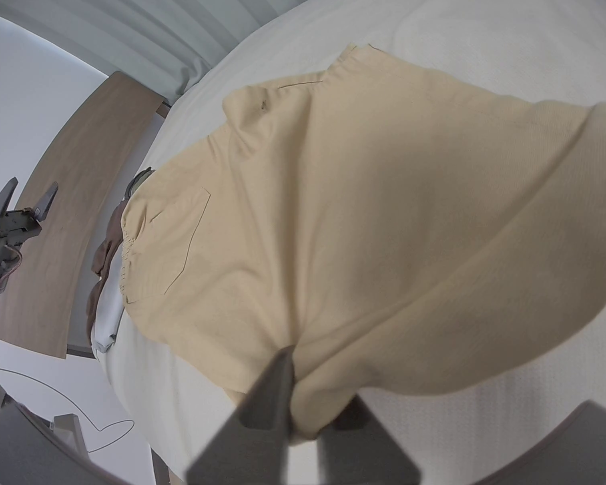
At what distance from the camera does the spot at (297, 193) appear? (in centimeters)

13 centimeters

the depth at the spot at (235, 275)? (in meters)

0.12 meters

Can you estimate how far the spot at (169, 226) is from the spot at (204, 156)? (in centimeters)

9 centimeters

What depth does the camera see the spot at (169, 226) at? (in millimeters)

218 millimeters

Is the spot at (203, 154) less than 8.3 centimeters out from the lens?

no

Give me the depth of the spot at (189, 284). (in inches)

6 inches

